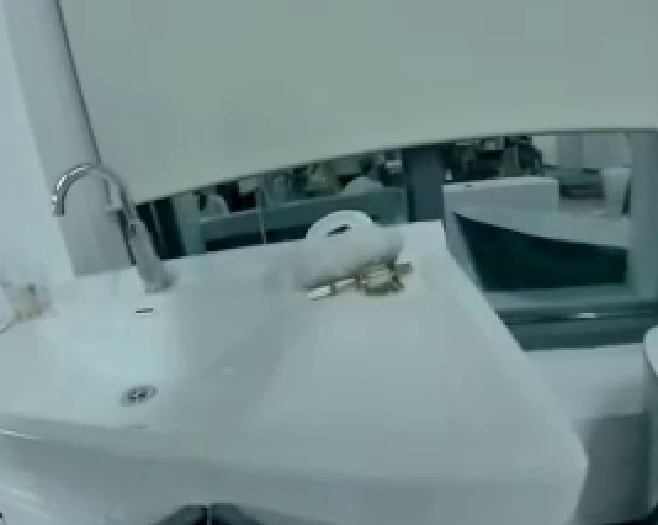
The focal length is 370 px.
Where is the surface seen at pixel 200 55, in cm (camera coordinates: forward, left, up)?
(74.2, 25.4, 46.3)

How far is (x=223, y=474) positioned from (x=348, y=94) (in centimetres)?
73.4

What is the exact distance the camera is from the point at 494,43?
700mm

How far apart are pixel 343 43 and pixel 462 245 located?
112.8cm

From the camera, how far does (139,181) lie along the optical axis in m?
0.83

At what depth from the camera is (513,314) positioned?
1094 mm

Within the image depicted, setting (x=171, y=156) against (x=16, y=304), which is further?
(x=171, y=156)

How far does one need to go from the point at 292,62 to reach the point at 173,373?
2.117 feet

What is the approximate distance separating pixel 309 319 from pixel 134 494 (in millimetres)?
301

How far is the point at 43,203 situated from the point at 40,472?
690 mm

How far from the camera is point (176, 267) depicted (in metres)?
0.69

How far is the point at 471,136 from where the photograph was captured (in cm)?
75.7

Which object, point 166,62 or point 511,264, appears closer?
point 166,62

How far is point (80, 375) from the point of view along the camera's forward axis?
1.657ft

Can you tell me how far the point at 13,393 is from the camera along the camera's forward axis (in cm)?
45.1

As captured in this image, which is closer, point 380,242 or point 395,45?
point 380,242

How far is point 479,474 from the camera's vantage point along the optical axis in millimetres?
177

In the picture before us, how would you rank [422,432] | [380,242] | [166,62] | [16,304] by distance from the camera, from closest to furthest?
[422,432], [380,242], [16,304], [166,62]

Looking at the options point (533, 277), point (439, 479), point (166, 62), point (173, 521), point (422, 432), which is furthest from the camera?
point (533, 277)

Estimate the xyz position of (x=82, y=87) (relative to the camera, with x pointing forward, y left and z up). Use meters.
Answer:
(0.771, 0.587, 0.471)

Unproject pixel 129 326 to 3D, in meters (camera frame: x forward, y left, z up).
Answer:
(0.570, 0.341, -0.107)

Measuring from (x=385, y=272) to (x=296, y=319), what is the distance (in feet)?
0.45

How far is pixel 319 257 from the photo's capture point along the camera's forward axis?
52.6 cm
